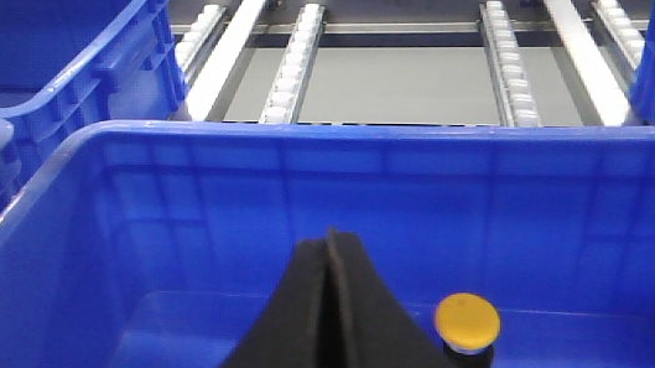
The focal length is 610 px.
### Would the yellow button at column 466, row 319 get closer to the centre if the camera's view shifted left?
no

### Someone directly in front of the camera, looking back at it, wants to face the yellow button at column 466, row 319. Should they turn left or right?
left

